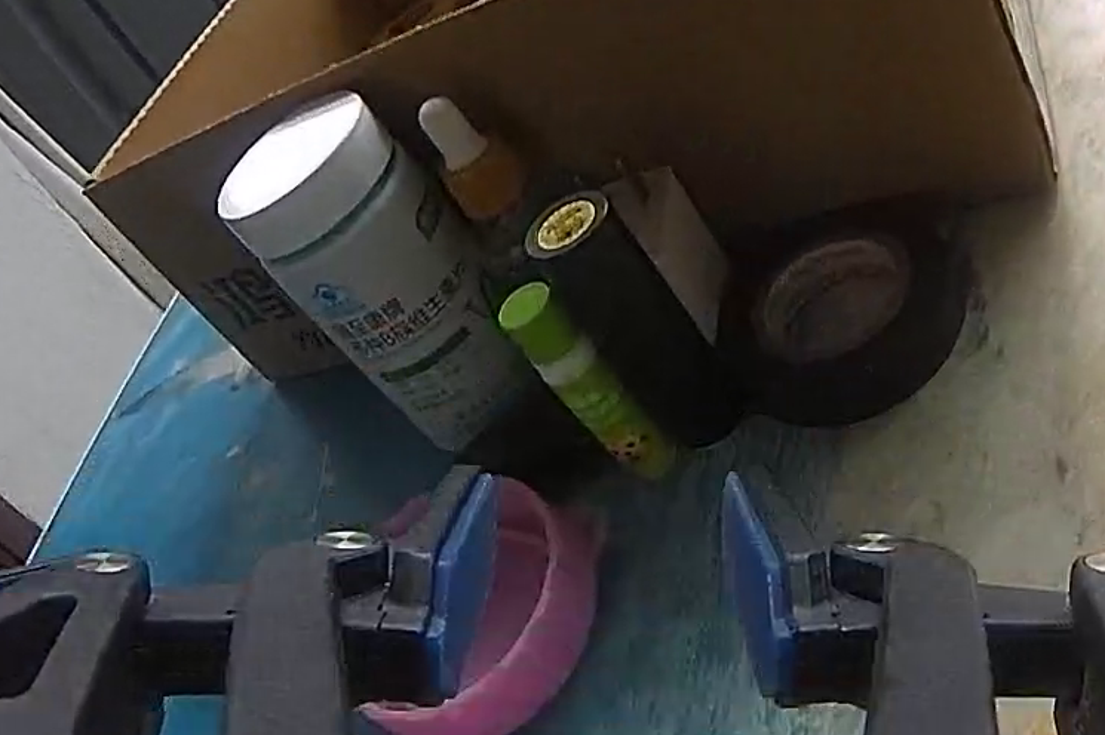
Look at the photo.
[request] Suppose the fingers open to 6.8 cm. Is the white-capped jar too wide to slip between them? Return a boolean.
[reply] false
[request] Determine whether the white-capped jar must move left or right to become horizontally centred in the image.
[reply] right
